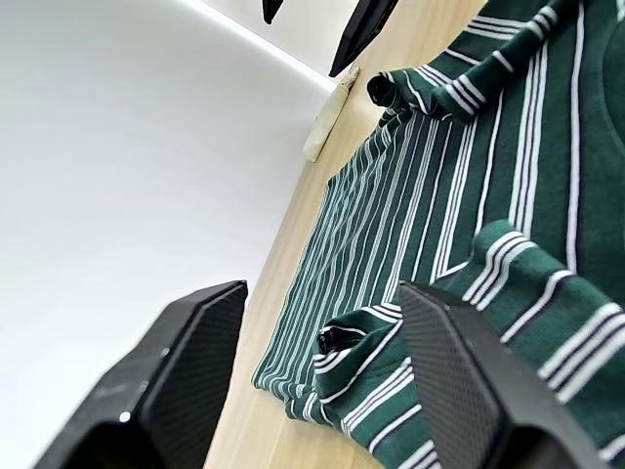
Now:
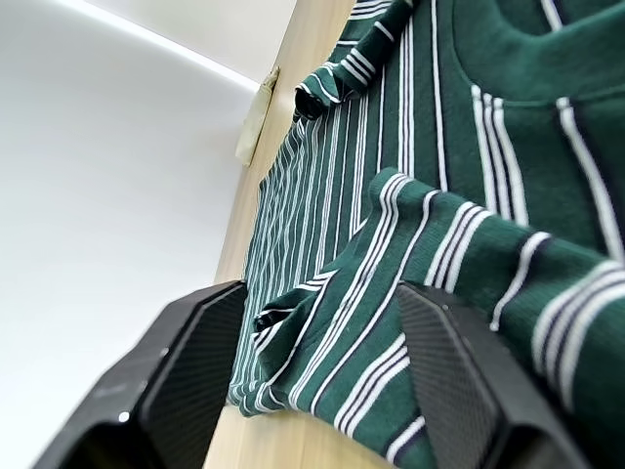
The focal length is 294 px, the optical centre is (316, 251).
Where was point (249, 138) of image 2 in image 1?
[319, 135]
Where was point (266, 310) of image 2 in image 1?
[328, 326]
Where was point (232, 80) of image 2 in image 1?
[311, 75]
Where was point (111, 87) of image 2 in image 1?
[200, 73]
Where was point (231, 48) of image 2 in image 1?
[315, 43]
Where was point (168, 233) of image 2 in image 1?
[230, 216]
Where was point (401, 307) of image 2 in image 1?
on the gripper
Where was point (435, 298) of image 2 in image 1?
on the gripper
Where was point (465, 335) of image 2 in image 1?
on the gripper
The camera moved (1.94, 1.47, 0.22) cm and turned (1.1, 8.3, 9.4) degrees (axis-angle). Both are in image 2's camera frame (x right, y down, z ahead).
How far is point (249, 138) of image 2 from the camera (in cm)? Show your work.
Match in image 1: (319, 135)
Lens distortion: small
With the camera's turn undone = (319, 135) rotated by (-1.1, -8.3, -9.4) degrees = (258, 144)
Parallax in x = 258 − 249 = 9 px, too small to triangulate
Estimated depth ≈ 69.8 cm
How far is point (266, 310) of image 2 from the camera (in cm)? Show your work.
Match in image 1: (328, 326)
Lens distortion: small
With the camera's turn undone = (328, 326) rotated by (-1.1, -8.3, -9.4) degrees = (298, 333)
Parallax in x = 298 − 266 = 32 px
Pixels from centre = 298 − 316 = -18 px
Depth = (focal length × move right − pixels from centre × move ahead) / parallax = (294 × 1.94 − (-18) × 0.22) / 32 = (570.36 − (-3.96)) / 32 = 574.32 / 32 = 17.9 cm
